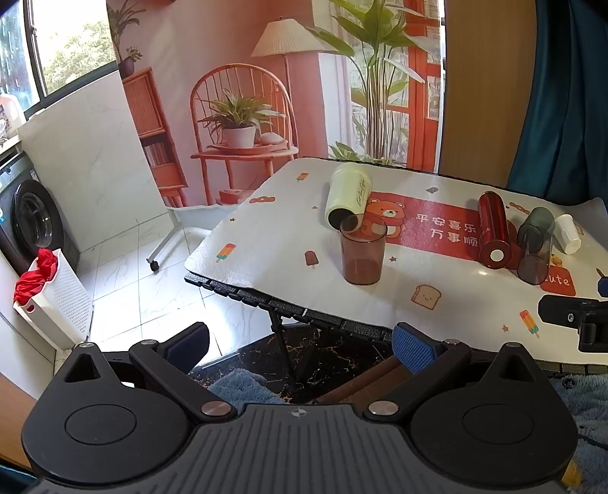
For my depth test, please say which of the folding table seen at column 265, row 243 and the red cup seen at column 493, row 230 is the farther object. the folding table
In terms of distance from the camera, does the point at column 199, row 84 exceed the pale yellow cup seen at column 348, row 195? yes
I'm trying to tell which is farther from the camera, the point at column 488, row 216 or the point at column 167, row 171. the point at column 167, row 171
